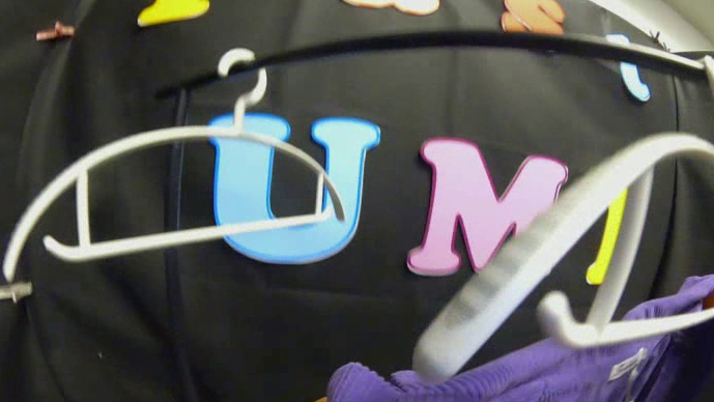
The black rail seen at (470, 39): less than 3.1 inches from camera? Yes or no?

No

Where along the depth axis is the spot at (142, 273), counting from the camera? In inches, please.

22.7 inches

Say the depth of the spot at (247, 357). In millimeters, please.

605 millimeters

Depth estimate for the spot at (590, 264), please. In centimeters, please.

66.9 centimeters

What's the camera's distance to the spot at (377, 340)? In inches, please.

24.7 inches

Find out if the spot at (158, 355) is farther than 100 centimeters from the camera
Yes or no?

No

